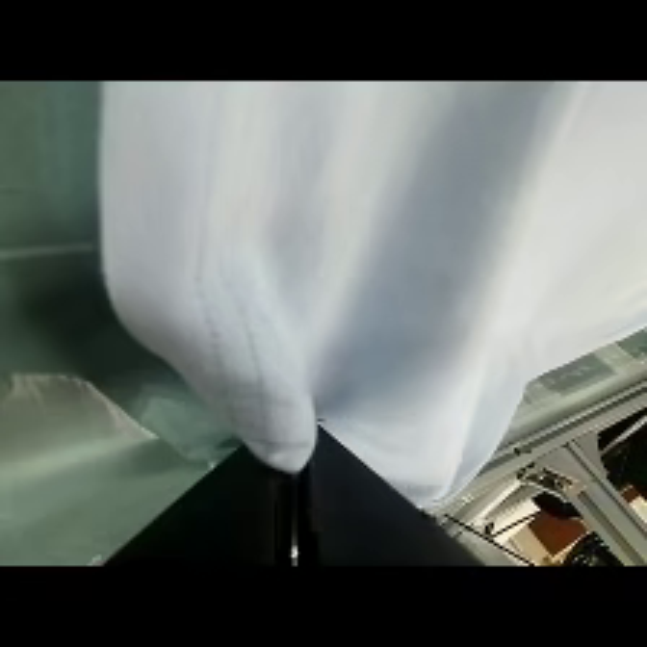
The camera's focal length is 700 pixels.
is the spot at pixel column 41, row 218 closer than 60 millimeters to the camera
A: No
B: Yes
A: No

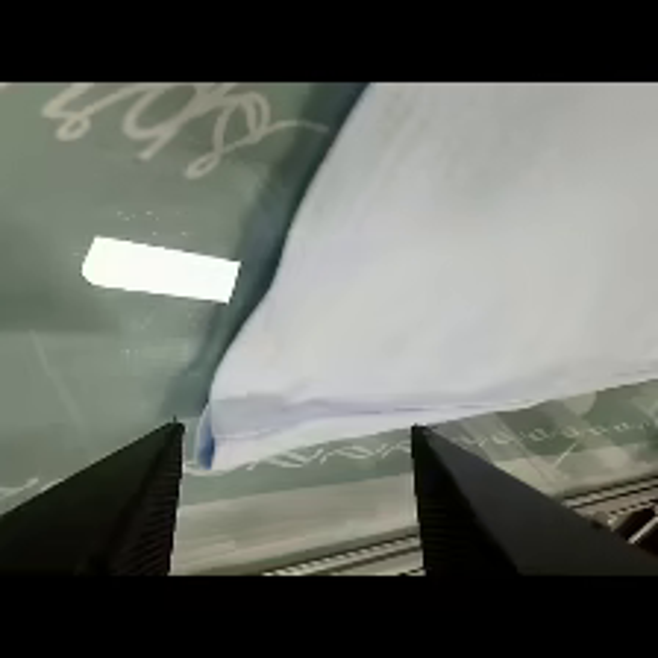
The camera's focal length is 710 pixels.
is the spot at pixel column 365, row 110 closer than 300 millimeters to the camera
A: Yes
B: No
A: Yes

